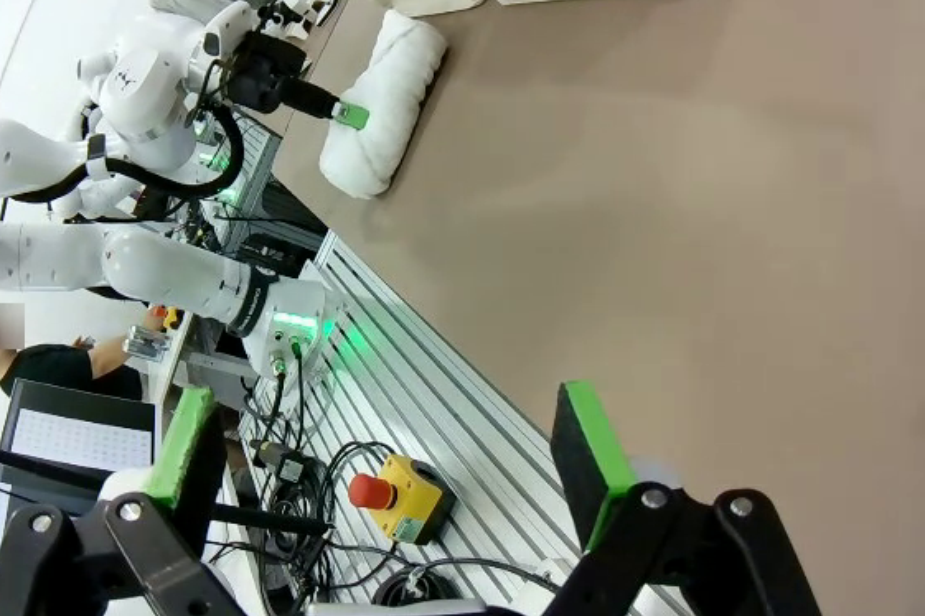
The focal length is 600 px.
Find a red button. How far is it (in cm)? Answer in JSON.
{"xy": [370, 493], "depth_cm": 60.0}
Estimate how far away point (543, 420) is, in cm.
36.8
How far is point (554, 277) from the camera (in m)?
0.41
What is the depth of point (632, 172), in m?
0.38
